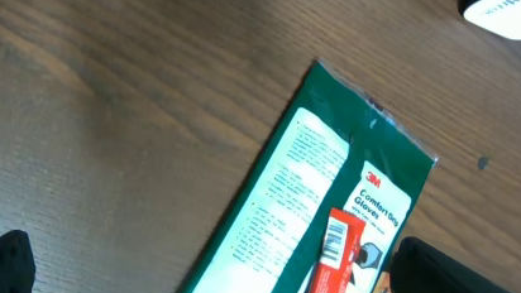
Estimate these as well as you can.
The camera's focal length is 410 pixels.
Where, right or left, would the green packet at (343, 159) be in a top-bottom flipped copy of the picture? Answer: right
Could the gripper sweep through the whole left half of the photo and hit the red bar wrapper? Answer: no
